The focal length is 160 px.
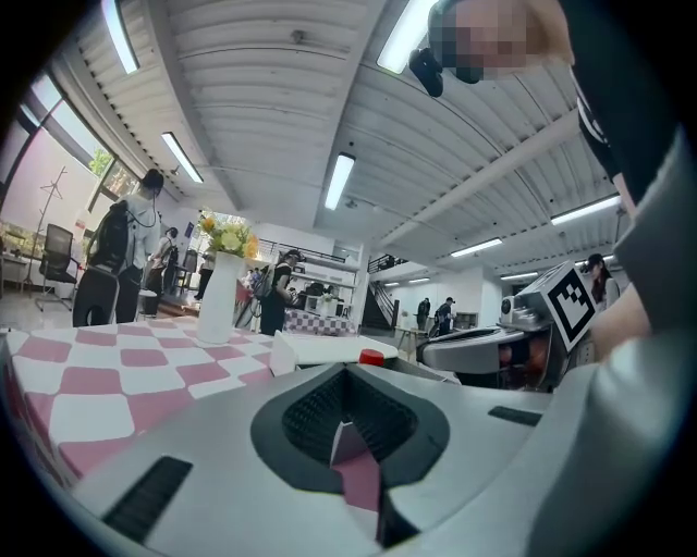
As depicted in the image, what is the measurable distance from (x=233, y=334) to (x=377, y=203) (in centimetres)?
318.0

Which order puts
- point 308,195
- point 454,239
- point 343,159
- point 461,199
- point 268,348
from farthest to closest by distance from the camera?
point 454,239 > point 308,195 > point 461,199 > point 343,159 > point 268,348

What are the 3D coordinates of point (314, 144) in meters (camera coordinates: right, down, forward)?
(-0.489, -1.803, 1.858)

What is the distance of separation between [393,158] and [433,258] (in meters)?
3.948

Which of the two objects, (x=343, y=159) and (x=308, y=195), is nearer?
(x=343, y=159)

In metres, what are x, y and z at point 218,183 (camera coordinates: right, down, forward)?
(-2.552, -1.804, 2.424)

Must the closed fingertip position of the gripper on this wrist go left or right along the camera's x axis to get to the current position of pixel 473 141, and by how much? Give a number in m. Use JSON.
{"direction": "right", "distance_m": 1.444}

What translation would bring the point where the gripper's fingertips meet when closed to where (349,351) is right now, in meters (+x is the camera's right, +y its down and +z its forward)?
(-0.010, 0.095, 0.193)

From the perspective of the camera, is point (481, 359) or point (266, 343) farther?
point (266, 343)

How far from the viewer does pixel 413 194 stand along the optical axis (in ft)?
8.428

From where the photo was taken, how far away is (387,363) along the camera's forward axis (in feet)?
1.123

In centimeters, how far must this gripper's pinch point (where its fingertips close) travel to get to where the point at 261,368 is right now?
30.6

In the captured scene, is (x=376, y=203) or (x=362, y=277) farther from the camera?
(x=362, y=277)

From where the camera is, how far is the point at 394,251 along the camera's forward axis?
4.749 metres

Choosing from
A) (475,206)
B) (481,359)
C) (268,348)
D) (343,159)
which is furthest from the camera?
(475,206)

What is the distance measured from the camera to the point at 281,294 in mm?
1849

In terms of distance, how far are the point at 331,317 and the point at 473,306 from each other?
4782 mm

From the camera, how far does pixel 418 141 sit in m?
1.591

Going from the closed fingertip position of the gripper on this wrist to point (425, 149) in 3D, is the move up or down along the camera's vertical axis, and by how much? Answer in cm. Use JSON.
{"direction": "up", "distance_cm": 166.0}

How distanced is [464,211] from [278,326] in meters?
3.604

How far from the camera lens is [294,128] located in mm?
1619

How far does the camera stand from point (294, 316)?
6.506 feet

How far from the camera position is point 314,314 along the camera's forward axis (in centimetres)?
208.5

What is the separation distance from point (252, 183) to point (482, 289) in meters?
6.781

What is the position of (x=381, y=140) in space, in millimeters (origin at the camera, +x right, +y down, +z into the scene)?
(395, -1695, 1693)

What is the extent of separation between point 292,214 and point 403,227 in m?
2.730

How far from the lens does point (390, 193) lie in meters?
2.672
